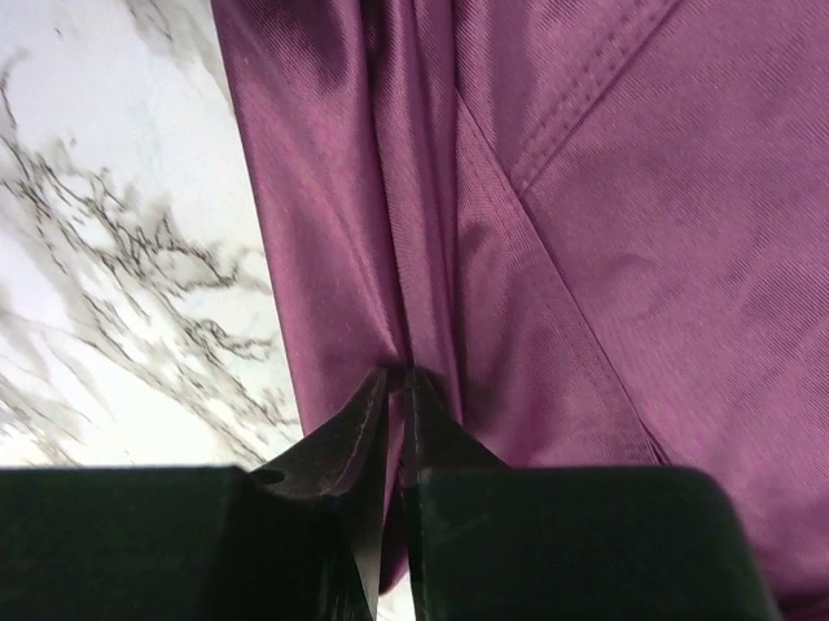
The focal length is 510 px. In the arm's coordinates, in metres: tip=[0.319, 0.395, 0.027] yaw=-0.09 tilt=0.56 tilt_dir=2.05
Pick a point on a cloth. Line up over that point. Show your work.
Cloth: at (551, 203)
Spot straight below the gripper: (406, 367)
Offset right in the image ≈ 0.039 m
Offset up in the image ≈ 0.053 m
Image right, in the arm's axes = (cos(yaw), sin(yaw)) = (cos(-0.09), sin(-0.09)) = (0.996, -0.090)
Image up, in the arm's axes = (-sin(yaw), cos(yaw)) = (0.090, 0.996)
Move = offset right × image right + offset up × image up = 0.039 × (0.996, -0.090) + 0.053 × (0.090, 0.996) = (0.044, 0.049) m
New position = tip + move = (0.319, 0.395) + (0.044, 0.049) = (0.363, 0.444) m
Length of the move = √(0.044² + 0.049²) = 0.066 m
Lined up to begin with (within 0.02 m)? 0.066 ≥ 0.02, so no
